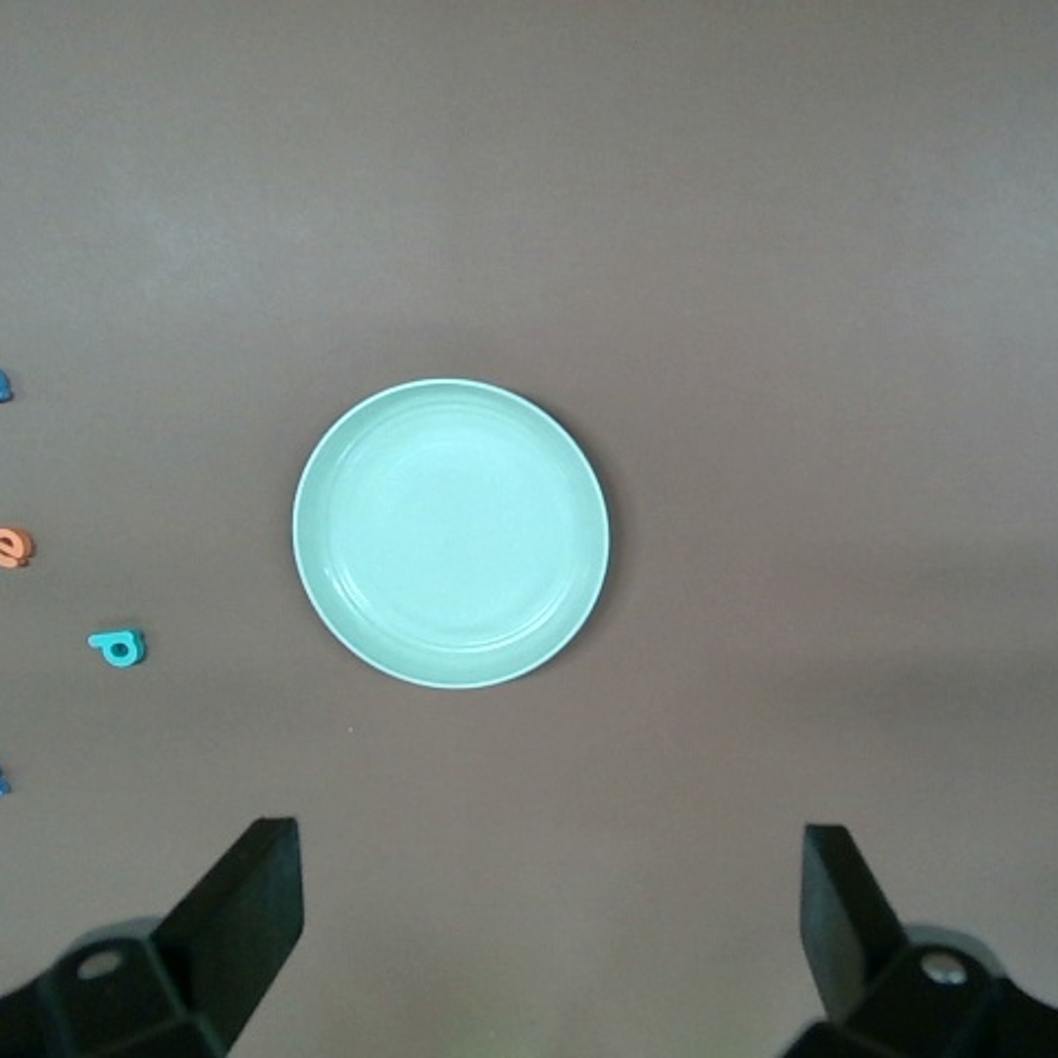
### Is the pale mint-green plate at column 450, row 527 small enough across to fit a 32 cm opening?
Yes.

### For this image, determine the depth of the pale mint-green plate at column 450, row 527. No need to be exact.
55 cm, roughly.

